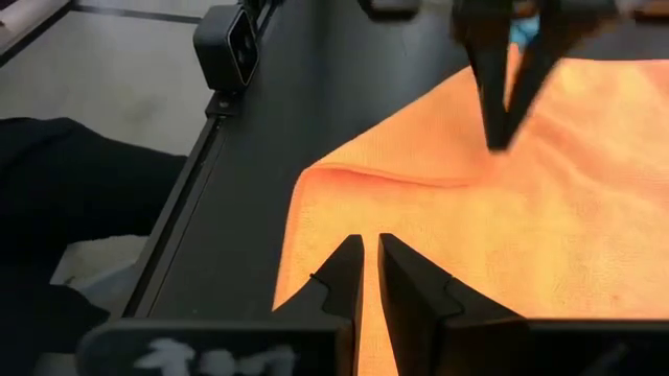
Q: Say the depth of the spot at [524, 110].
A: Maybe 18.7 cm.
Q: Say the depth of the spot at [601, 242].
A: Maybe 19.8 cm.
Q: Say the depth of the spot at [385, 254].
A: Maybe 9.1 cm.
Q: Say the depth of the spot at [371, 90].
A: Maybe 27.0 cm.
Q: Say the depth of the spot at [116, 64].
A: Maybe 163.8 cm.
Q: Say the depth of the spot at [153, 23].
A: Maybe 186.7 cm.
